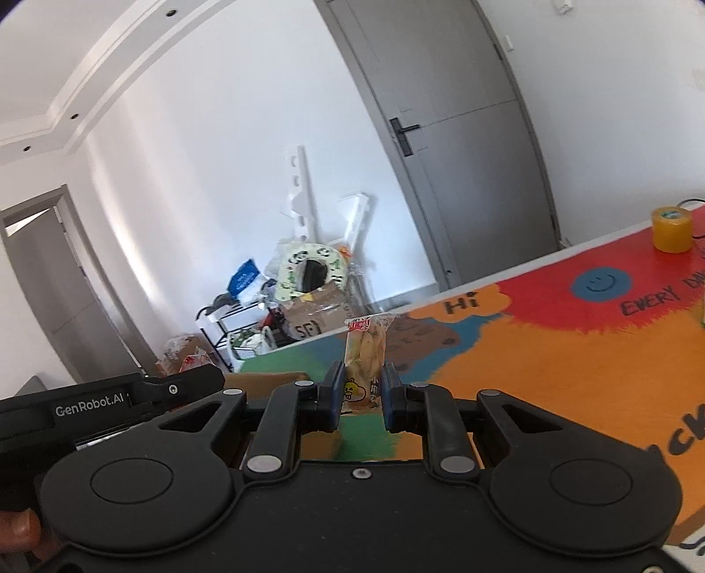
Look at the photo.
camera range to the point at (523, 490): 4.5 cm
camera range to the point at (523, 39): 106.7 cm
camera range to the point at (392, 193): 180.7 cm
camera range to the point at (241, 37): 144.8 cm
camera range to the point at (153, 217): 201.6 cm
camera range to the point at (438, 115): 159.2 cm
